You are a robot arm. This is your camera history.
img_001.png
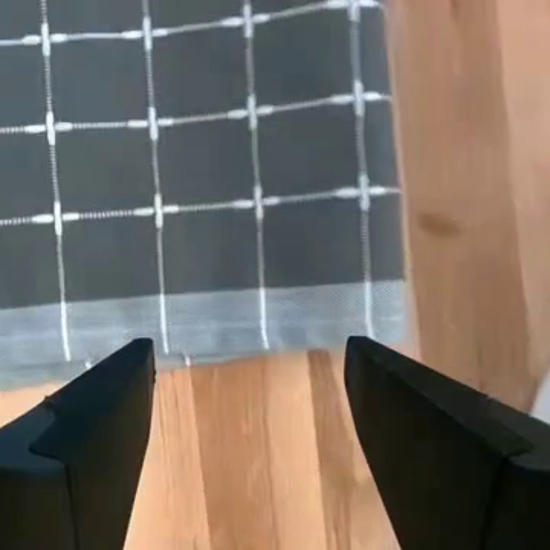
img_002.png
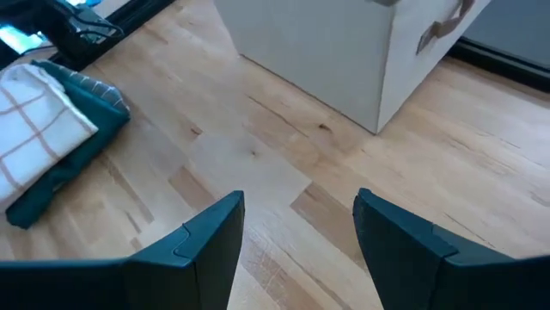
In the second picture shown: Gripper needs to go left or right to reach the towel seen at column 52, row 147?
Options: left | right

left

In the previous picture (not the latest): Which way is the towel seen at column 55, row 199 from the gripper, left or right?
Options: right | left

left

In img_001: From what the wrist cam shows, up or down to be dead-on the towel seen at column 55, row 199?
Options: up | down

up

